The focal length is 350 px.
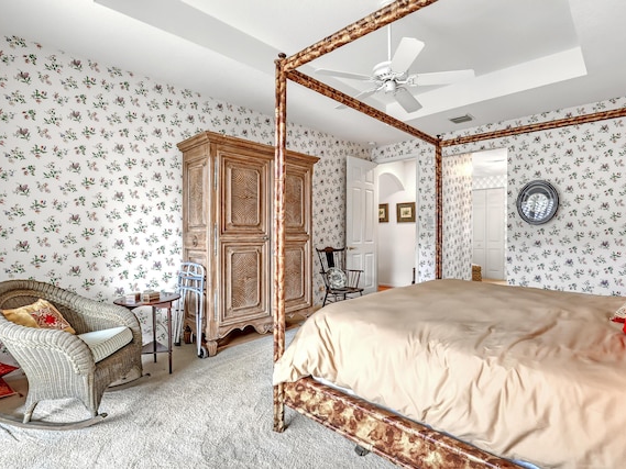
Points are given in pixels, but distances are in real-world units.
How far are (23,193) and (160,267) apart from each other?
1.20 metres

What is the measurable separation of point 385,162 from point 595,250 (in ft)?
10.1

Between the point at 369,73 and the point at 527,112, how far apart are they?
2.03 m

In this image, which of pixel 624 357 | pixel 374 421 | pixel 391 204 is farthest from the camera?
pixel 391 204

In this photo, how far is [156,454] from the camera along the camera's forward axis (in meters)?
1.77

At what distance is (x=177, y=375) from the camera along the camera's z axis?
2728 mm

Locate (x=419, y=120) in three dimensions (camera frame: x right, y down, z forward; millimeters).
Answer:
(1358, -1451, 4449)

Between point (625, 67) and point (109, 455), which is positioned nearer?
point (109, 455)

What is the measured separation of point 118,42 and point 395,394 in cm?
311

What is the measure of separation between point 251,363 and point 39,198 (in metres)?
2.11

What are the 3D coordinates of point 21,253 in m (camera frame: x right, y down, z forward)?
(-2.20, 0.14, 2.75)

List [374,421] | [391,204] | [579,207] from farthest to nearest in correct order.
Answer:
1. [391,204]
2. [579,207]
3. [374,421]

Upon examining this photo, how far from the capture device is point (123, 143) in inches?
128

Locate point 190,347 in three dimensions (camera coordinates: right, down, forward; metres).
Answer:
(-1.16, 1.08, 3.42)

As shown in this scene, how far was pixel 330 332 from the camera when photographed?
1.76m

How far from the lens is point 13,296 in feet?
7.75

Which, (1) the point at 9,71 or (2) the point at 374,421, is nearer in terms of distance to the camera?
(2) the point at 374,421

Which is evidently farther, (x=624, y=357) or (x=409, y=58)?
(x=409, y=58)

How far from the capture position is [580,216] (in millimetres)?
3870

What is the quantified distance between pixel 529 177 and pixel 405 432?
3.91 metres

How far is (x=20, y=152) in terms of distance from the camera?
108 inches

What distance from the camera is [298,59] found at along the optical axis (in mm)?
1825

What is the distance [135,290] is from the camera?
3323 mm
